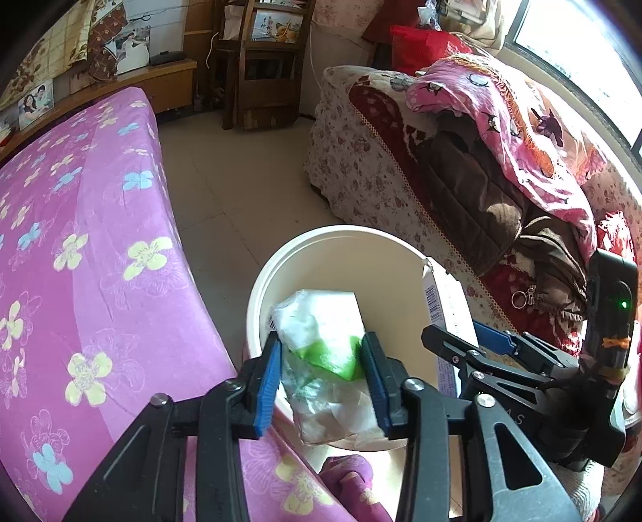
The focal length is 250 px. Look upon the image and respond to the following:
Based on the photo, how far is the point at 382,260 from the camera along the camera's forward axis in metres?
0.340

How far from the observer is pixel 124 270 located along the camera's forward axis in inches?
4.98

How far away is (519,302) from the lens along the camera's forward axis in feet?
1.171

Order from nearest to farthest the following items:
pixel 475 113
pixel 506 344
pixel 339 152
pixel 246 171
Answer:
pixel 506 344, pixel 475 113, pixel 339 152, pixel 246 171

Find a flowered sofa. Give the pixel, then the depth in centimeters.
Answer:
(360,177), 63.8 centimeters

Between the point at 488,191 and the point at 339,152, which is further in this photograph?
the point at 339,152

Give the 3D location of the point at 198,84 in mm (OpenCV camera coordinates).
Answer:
(-742, -1159, 1015)

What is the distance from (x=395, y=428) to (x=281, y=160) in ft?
3.601

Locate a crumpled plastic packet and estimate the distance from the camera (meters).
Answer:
(321, 361), 0.099 meters

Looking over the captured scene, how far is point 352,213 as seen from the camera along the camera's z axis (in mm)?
754

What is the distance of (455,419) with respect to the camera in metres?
0.061

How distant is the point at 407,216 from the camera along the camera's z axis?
0.546 metres

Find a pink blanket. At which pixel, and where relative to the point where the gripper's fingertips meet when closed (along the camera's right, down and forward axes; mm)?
[502,121], offset (356, -338, 179)

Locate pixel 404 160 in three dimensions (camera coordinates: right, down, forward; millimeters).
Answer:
(183, -254, 475)

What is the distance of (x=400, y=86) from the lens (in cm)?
42.8

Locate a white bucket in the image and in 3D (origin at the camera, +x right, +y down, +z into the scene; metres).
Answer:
(281,273), at (-0.044, -0.003, 0.272)

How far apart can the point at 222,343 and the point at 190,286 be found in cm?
4.2

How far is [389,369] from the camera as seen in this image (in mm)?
85

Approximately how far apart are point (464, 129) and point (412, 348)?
0.406 meters

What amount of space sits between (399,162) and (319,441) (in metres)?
0.542

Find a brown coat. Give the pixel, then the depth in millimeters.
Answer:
(474, 188), 371 millimeters

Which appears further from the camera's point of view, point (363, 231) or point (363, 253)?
point (363, 253)
